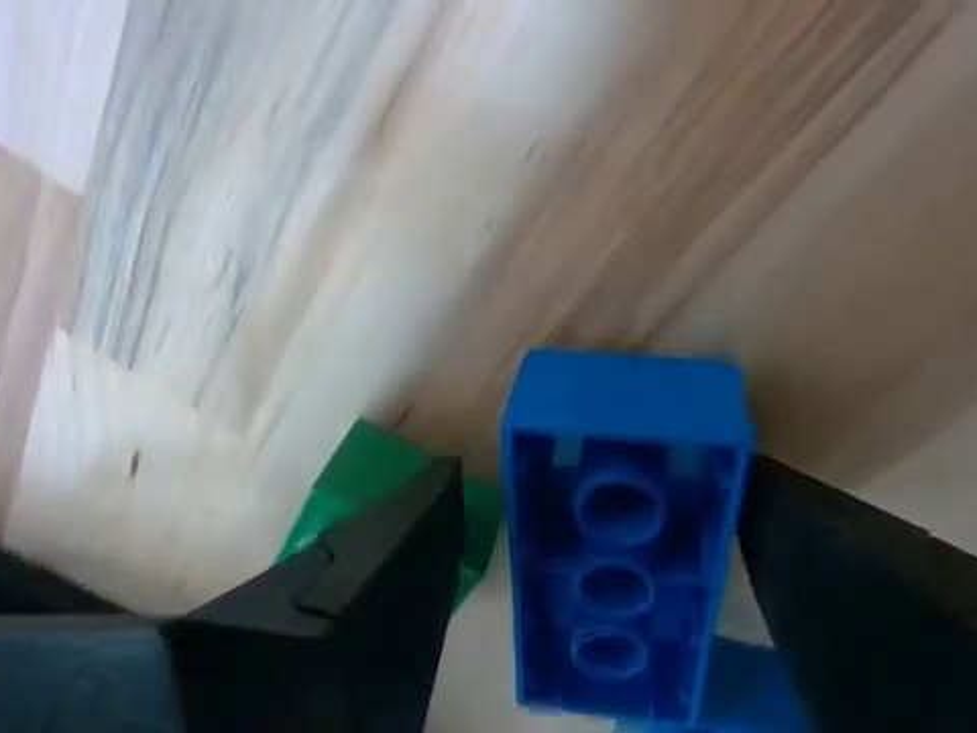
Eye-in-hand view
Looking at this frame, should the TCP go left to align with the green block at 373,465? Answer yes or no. yes
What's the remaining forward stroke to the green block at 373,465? about 8 mm
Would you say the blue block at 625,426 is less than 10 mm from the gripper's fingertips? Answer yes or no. no
